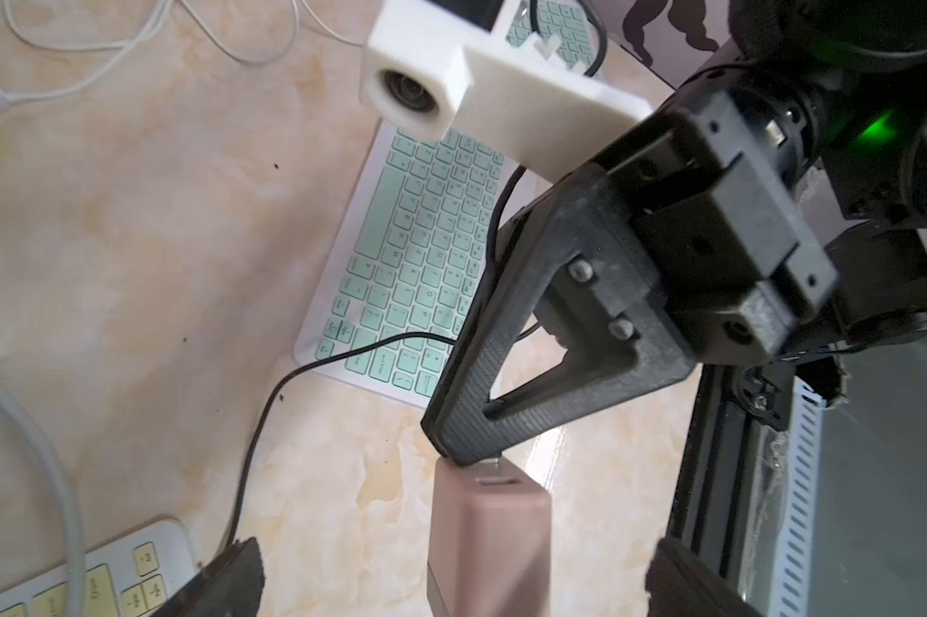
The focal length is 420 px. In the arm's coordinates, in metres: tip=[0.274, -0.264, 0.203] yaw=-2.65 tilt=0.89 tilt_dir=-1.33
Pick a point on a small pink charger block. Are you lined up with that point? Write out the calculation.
Small pink charger block: pixel (487, 580)
Spot straight below the gripper: (361, 531)
Offset right in the image ≈ 0.013 m
Offset up in the image ≈ -0.003 m
Image right, in the arm's axes = (cos(yaw), sin(yaw)) = (cos(-2.65), sin(-2.65)) = (-0.882, -0.472)
Image up, in the arm's axes = (-sin(yaw), cos(yaw)) = (0.472, -0.882)
Move = offset right × image right + offset up × image up = 0.013 × (-0.882, -0.472) + (-0.003) × (0.472, -0.882) = (-0.013, -0.003) m
Goal = tip + move = (0.274, -0.264) + (-0.013, -0.003) = (0.261, -0.267) m
Distance to move = √((-0.013)² + (-0.003)²) = 0.013 m
Lined up (within 0.02 m)? 0.013 < 0.02, so yes
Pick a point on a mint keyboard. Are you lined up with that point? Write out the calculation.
Mint keyboard: pixel (415, 246)
Spot straight below the gripper: (361, 531)
Offset right in the image ≈ 0.027 m
Offset up in the image ≈ 0.197 m
Image right, in the arm's axes = (cos(yaw), sin(yaw)) = (cos(-2.65), sin(-2.65)) = (-0.882, -0.472)
Image up, in the arm's axes = (-sin(yaw), cos(yaw)) = (0.472, -0.882)
Move = offset right × image right + offset up × image up = 0.027 × (-0.882, -0.472) + 0.197 × (0.472, -0.882) = (0.069, -0.186) m
Goal = tip + move = (0.274, -0.264) + (0.069, -0.186) = (0.343, -0.450) m
Distance to move = √(0.069² + (-0.186)²) = 0.198 m
Lined up (within 0.02 m)? 0.198 ≥ 0.02, so no
